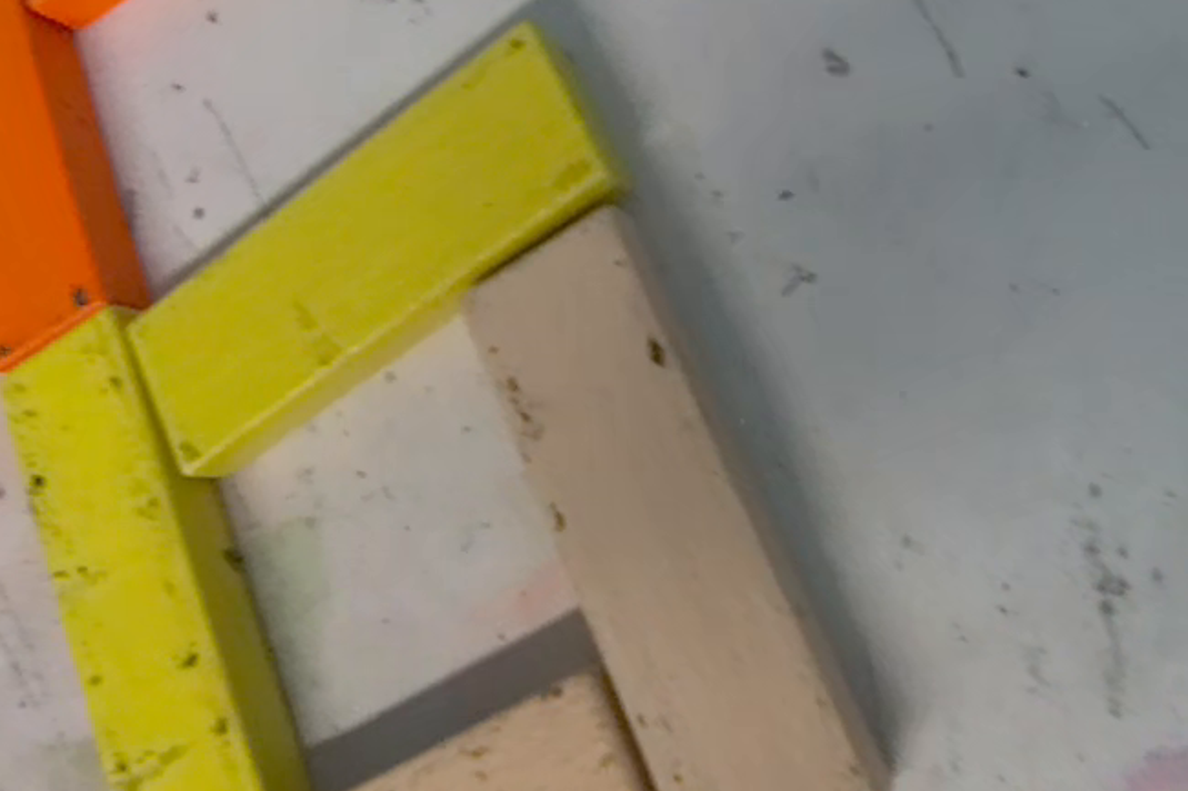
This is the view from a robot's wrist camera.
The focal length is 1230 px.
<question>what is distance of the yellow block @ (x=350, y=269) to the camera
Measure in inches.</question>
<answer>8.1 inches</answer>
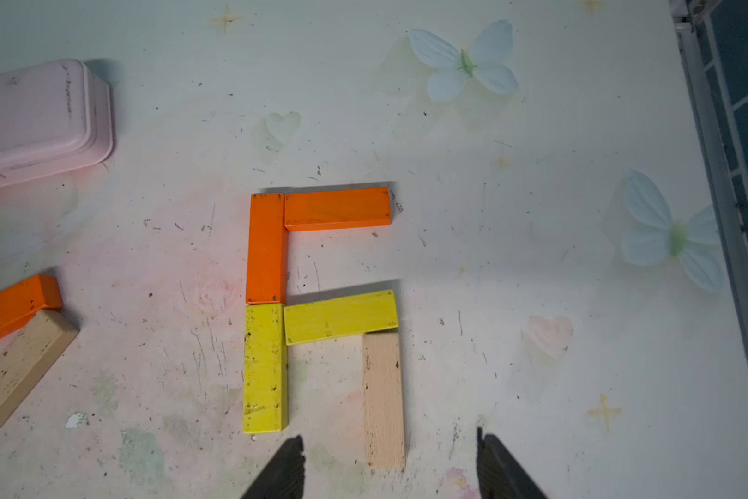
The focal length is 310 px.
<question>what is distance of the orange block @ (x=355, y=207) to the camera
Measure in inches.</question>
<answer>10.5 inches</answer>
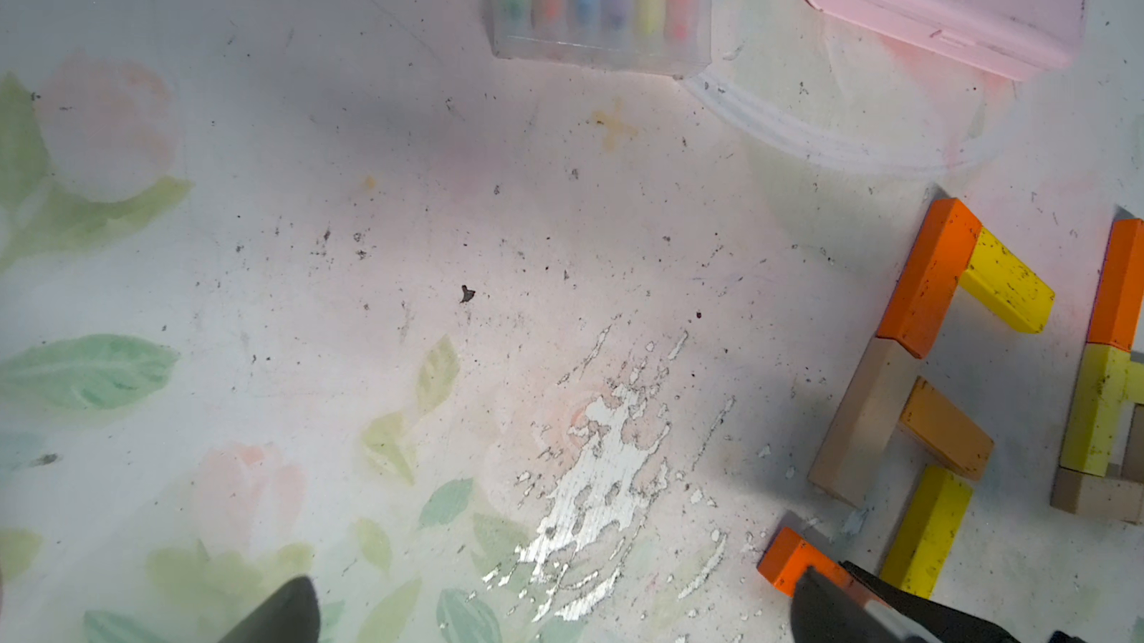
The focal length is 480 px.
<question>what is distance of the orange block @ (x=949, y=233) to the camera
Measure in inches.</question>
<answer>11.1 inches</answer>
